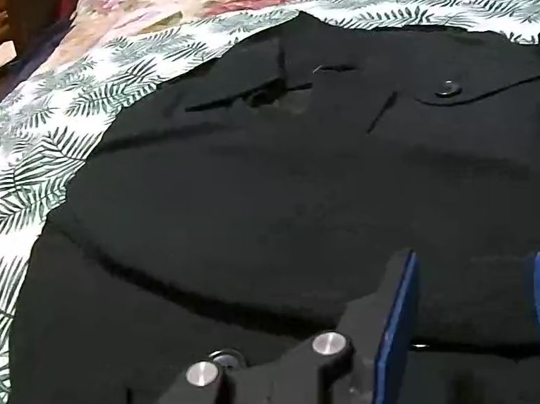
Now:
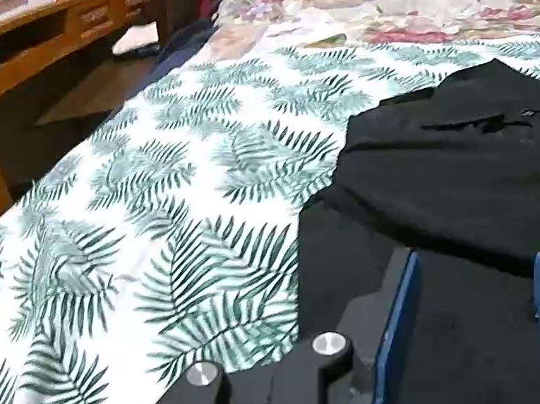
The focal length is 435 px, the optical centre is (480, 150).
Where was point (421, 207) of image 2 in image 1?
[127, 222]
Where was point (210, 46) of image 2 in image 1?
[60, 50]
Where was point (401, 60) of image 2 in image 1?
[218, 32]
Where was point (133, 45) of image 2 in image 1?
[2, 62]
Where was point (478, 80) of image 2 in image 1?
[277, 41]
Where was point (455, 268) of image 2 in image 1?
[144, 306]
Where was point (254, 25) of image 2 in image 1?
[108, 17]
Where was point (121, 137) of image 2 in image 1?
out of view
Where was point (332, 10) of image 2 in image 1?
out of view
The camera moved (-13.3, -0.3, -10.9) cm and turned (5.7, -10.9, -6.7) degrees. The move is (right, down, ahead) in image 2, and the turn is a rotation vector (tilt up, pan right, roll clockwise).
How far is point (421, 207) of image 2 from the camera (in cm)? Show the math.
Match in image 1: (127, 222)
Lens distortion: too large to triangulate
Estimated depth ~ 34.0 cm
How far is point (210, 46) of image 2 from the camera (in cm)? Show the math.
Match in image 1: (60, 50)
Lens distortion: too large to triangulate
Estimated depth ~ 97.0 cm
